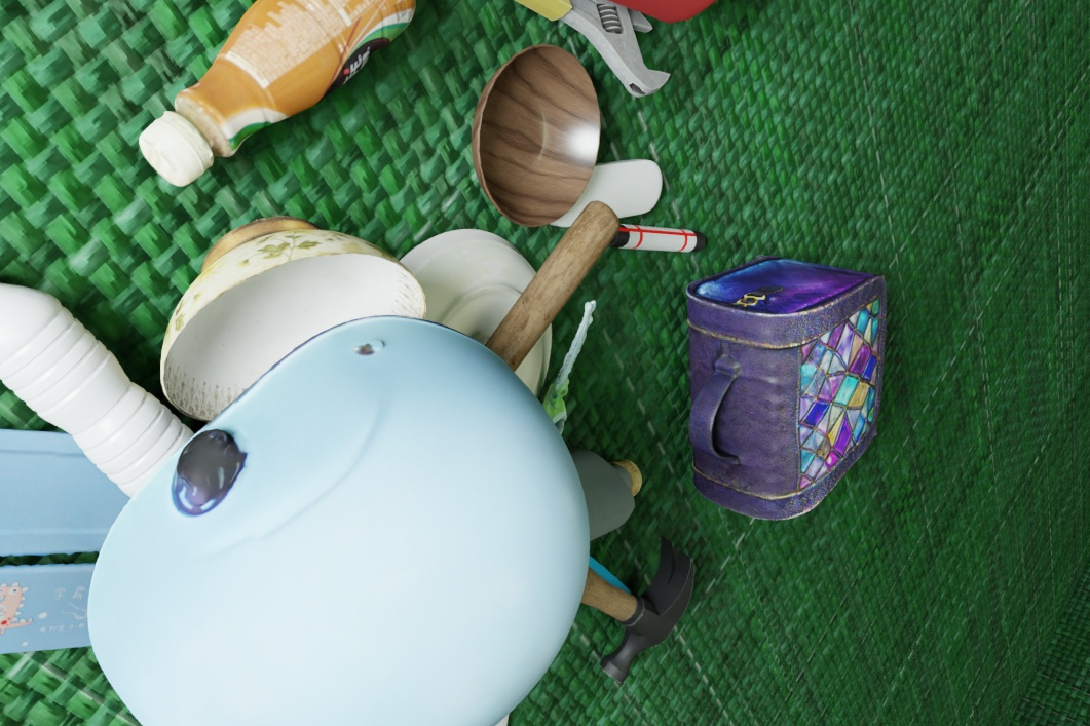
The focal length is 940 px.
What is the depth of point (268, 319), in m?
0.47
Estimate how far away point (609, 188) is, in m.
0.72
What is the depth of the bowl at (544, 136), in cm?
64.2
